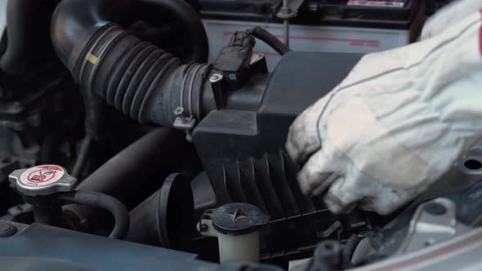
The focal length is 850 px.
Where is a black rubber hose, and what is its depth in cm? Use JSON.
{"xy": [130, 172], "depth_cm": 100.5}
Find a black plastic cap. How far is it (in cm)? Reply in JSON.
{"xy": [237, 219], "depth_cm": 74.1}
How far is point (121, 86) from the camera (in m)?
0.91
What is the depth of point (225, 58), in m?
0.88
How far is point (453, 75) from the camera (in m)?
0.67
